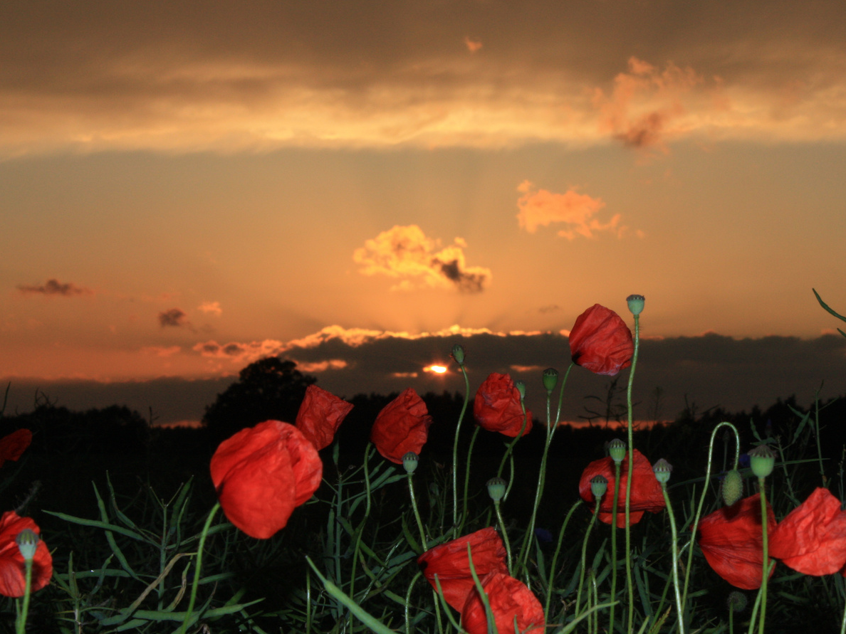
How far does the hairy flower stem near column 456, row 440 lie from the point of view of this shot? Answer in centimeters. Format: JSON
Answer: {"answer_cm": 91.6}
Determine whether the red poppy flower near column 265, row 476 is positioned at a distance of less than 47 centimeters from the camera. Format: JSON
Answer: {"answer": false}
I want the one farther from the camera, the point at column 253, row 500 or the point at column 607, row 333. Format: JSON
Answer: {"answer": "point at column 607, row 333"}
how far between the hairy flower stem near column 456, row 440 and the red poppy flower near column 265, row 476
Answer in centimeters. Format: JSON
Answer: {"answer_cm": 28.9}
